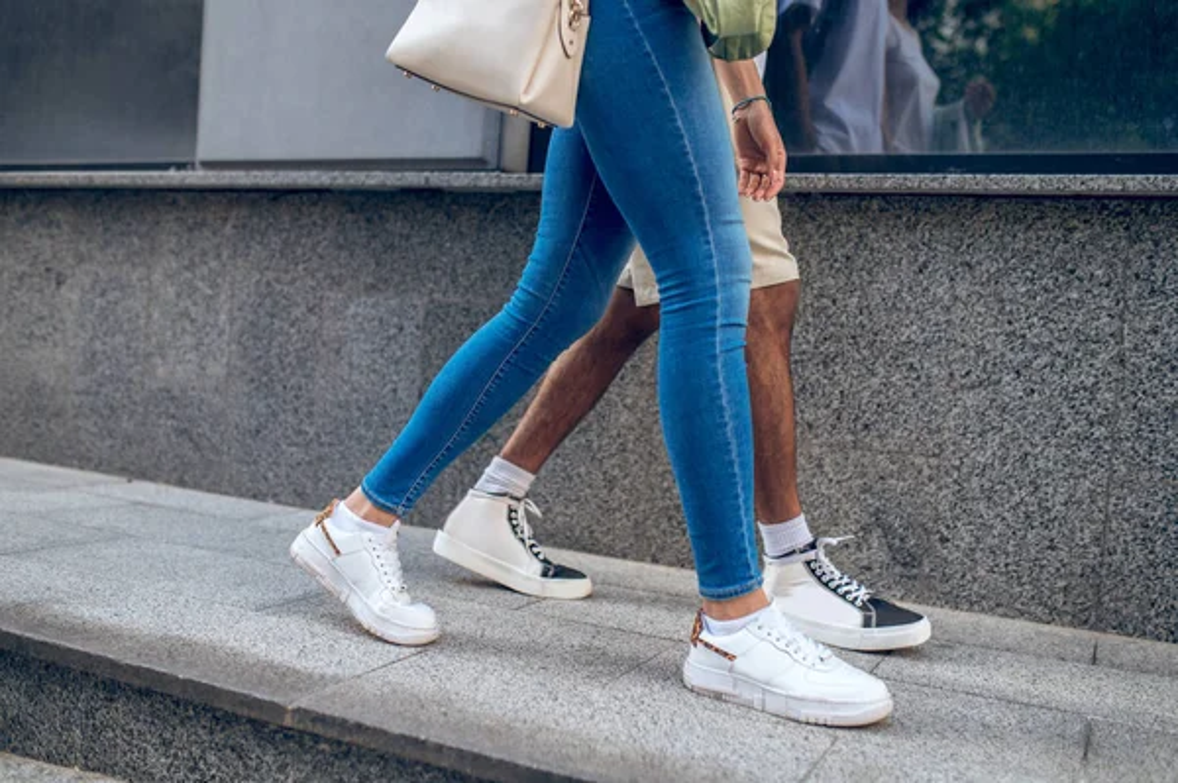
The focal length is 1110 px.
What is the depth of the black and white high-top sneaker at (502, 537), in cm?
270.1
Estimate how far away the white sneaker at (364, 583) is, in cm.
216.6
